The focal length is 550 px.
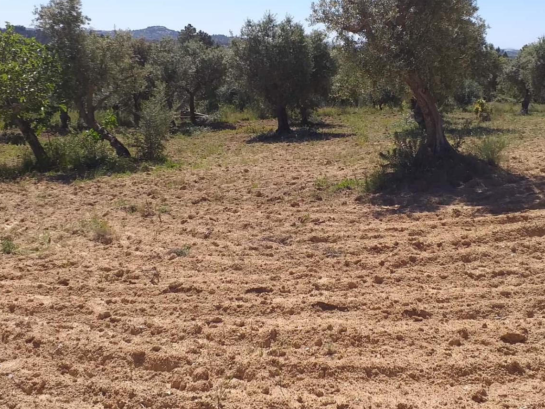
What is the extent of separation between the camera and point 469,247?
7334 mm

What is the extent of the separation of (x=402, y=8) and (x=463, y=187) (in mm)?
3831

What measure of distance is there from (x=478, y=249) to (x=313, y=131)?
55.6ft

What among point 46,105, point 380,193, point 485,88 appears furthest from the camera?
point 485,88

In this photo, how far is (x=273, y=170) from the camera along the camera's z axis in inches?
540

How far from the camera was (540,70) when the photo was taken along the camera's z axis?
27.6 m

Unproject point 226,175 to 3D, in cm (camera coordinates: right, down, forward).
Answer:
(-112, -73, 1344)

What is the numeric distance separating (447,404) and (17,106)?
14.2 m

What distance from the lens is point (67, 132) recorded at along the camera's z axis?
2410 cm

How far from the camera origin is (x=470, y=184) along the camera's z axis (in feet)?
34.7

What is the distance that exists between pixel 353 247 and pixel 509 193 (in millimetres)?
3659

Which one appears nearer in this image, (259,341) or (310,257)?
(259,341)

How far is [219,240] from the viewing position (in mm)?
8368

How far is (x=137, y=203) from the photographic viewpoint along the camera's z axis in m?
10.8

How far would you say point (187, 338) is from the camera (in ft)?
18.1

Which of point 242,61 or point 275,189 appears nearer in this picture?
point 275,189

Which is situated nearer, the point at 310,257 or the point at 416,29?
the point at 310,257

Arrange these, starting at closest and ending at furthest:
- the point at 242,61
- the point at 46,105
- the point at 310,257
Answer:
the point at 310,257 → the point at 46,105 → the point at 242,61

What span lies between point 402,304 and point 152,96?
24.3 meters

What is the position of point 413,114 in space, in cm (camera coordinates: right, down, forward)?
(552, -351, 2130)

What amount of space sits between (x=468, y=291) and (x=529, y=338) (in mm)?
1078

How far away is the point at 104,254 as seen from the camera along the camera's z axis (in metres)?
7.88

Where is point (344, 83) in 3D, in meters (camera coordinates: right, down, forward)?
(1.71, -2.89, 13.03)
